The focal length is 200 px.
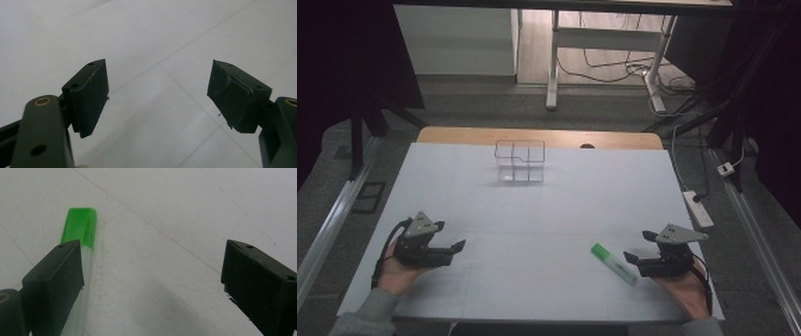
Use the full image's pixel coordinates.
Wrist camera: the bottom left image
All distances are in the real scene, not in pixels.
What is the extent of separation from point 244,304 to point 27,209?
187 mm

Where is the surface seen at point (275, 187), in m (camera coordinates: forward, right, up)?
(0.216, 0.133, 0.068)

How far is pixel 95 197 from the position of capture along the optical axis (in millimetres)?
191

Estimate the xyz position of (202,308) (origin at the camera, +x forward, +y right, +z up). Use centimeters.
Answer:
(14.1, 3.6, -3.8)

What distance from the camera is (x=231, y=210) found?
0.192 m

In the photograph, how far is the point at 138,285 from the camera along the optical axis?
14.6 cm

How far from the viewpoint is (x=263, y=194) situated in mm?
208

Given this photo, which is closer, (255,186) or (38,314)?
(38,314)

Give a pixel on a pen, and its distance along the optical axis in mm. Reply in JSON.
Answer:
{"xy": [81, 226], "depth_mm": 153}

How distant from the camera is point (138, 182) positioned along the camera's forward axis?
20.7cm

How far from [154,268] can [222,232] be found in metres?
0.070

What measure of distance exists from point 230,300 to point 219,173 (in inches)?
5.70

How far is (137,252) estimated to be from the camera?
0.527 ft

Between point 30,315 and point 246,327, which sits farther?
point 246,327

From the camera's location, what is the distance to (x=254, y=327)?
0.447 feet

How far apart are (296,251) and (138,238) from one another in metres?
0.130

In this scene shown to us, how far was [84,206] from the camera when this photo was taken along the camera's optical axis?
0.183 meters

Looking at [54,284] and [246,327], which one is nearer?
[54,284]
